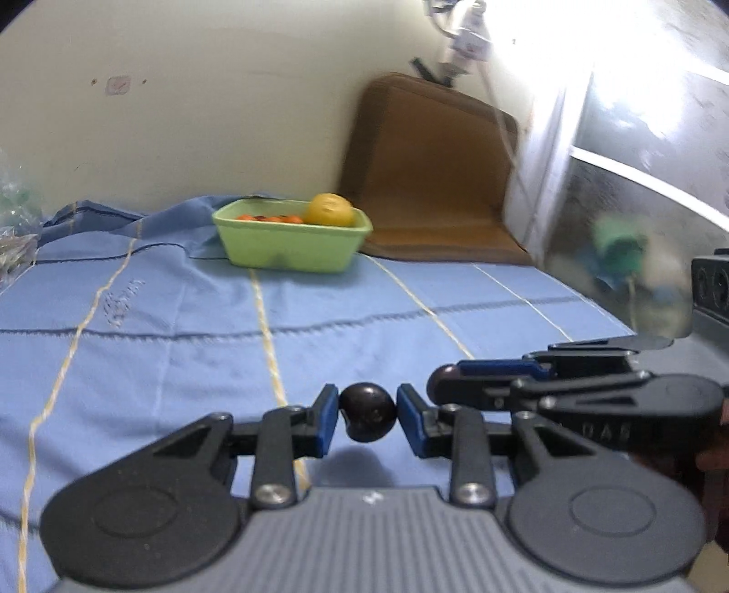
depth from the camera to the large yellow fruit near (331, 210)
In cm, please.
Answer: About 41 centimeters.
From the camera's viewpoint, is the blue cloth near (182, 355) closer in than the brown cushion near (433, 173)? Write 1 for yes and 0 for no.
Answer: 1
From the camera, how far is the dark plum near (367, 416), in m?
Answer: Roughly 0.14 meters.
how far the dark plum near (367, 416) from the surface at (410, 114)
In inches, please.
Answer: My estimate is 19 inches.
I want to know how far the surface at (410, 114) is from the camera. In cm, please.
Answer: 46 centimeters, roughly.
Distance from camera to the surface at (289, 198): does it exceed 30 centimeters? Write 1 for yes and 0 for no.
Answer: 1
